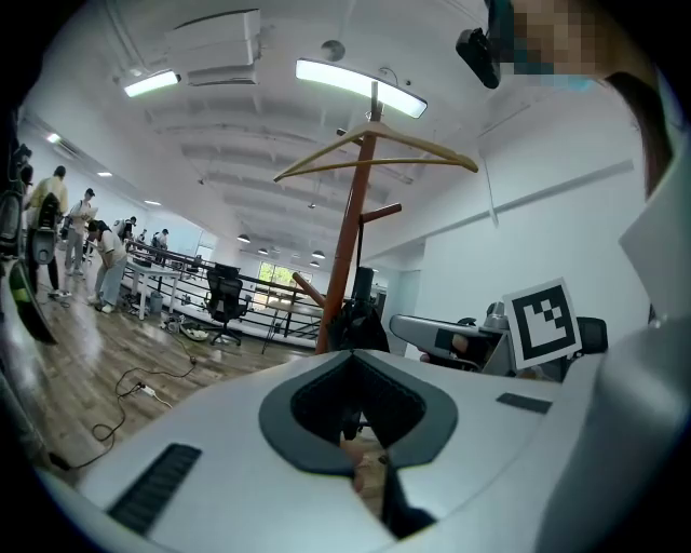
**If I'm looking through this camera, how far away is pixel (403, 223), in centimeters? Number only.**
272

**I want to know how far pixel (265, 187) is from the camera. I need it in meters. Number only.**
3.57

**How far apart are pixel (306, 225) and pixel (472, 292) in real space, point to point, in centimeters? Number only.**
458

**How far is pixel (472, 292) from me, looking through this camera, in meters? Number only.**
1.30

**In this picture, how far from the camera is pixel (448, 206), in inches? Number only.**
68

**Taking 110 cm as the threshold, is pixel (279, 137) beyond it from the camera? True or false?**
True.

